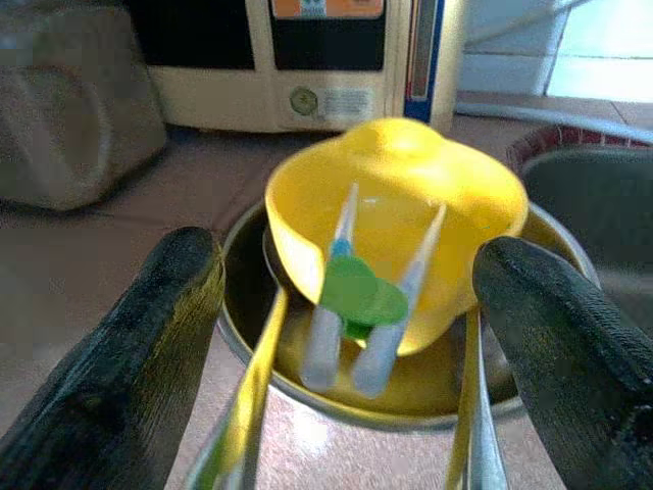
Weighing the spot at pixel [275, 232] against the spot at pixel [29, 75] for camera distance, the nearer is the spot at pixel [275, 232].
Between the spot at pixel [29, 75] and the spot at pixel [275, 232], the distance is 0.161 m.
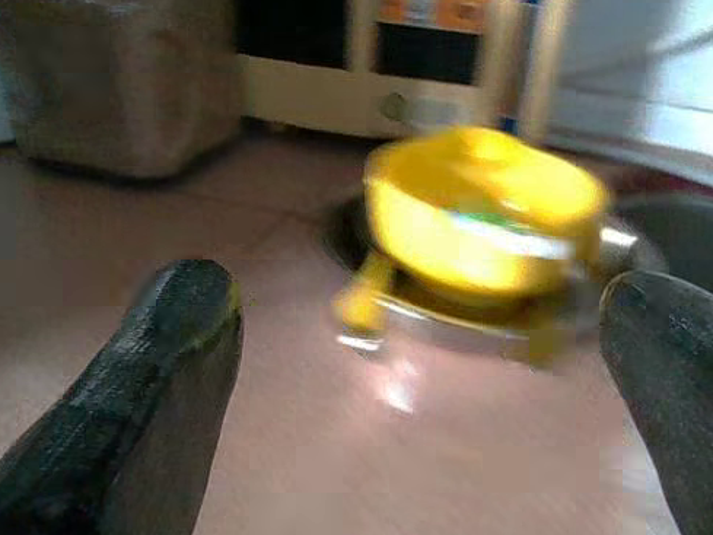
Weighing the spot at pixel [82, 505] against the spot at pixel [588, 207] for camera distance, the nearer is the spot at pixel [82, 505].
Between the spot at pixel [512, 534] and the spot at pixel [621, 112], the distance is 0.448 m.
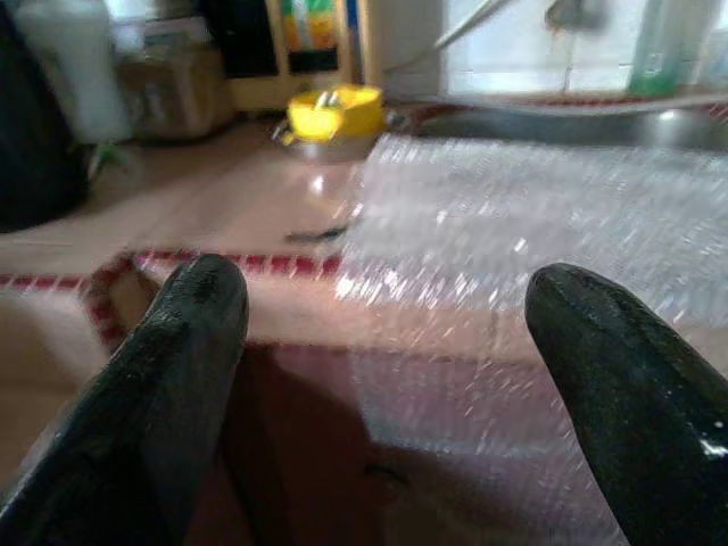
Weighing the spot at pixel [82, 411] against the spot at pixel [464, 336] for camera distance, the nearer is the spot at pixel [82, 411].
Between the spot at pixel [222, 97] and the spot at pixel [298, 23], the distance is 0.144 m.
